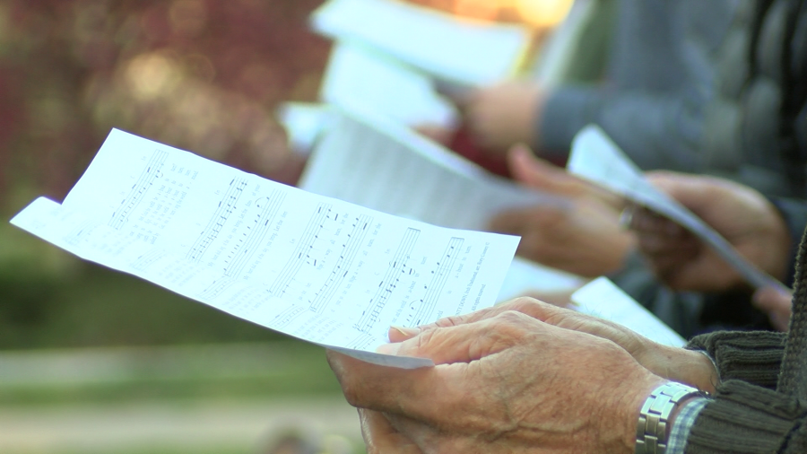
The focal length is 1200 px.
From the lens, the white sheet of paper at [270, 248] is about 30.0 inches away.
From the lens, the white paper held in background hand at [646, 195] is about 40.8 inches away.
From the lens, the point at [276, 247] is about 30.0 inches away.
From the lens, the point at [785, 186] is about 47.7 inches away.
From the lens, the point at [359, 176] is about 49.0 inches away.
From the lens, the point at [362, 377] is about 28.1 inches away.
